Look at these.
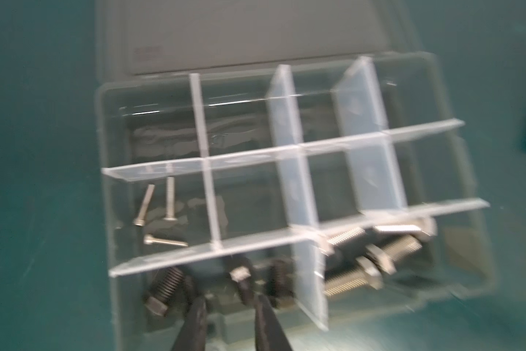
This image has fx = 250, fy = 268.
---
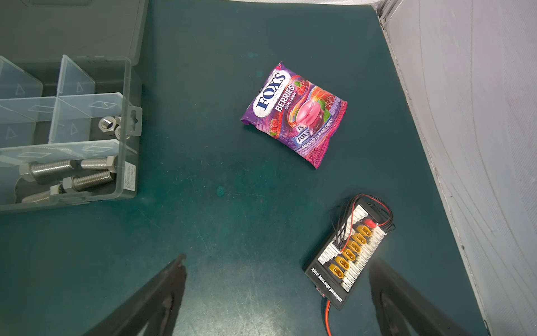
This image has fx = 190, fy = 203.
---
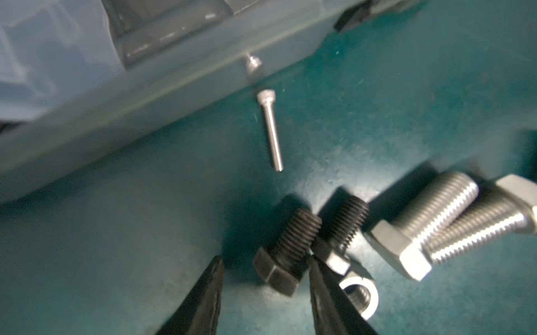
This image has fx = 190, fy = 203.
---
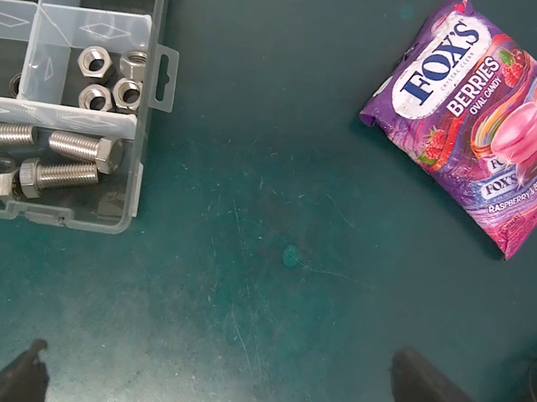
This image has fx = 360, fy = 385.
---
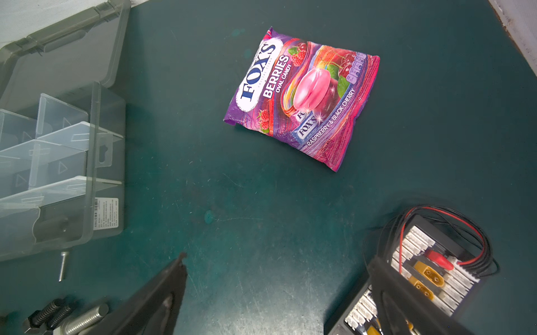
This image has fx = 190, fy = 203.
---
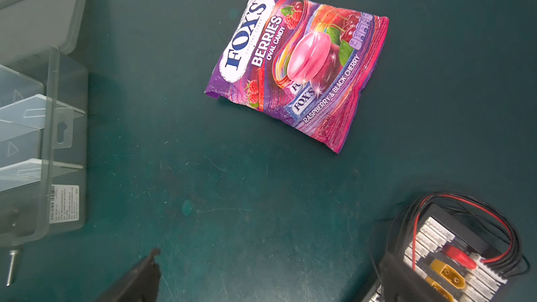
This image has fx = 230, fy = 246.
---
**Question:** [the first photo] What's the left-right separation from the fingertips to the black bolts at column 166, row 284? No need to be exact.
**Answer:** 50 millimetres to the left

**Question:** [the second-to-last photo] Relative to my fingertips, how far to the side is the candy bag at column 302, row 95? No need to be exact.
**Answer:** 31 millimetres to the right

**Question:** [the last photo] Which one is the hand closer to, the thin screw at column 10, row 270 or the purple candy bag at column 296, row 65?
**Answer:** The purple candy bag

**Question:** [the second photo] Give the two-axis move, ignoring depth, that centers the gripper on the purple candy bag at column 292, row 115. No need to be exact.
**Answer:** 30 millimetres to the right; 11 millimetres up

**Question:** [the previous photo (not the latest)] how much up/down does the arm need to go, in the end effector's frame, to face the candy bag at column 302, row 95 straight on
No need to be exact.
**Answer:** 55 millimetres up

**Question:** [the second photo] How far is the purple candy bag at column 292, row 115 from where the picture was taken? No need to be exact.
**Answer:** 313 millimetres

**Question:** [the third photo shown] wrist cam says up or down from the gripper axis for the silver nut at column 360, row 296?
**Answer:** Down

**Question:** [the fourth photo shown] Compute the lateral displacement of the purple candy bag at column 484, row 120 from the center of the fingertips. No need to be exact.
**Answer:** 194 millimetres to the right

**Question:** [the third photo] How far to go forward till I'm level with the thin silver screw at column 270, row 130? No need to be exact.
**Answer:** 25 millimetres

